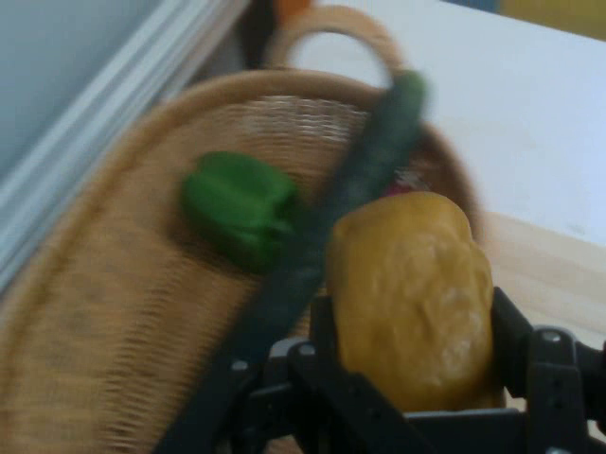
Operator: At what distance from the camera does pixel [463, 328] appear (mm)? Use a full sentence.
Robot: Pixel [463, 328] lies at roughly 147 mm from the camera.
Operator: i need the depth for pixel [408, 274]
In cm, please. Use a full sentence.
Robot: Pixel [408, 274] appears at a camera distance of 15.3 cm.
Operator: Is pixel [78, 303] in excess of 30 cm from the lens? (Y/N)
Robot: Y
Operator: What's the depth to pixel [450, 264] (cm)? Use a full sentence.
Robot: Pixel [450, 264] sits 15.6 cm from the camera.
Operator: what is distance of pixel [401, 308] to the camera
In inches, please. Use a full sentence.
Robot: Seen from the camera, pixel [401, 308] lies at a depth of 5.9 in.
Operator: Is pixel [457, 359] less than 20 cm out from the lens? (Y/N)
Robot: Y
